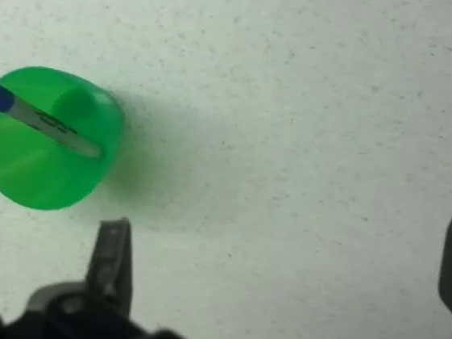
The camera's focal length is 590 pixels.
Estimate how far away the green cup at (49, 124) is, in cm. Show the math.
Real size ≈ 7.8 cm
Edge pixels: (12, 200), (74, 76)
Size in the image = sqrt((74 - 12)^2 + (200 - 76)^2) = 139 px
Distance = focal length * real size / size in the image = 590 * 7.8 / 139 = 33.1 cm
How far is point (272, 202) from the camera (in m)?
0.385
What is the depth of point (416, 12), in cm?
34.7
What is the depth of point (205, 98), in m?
0.379
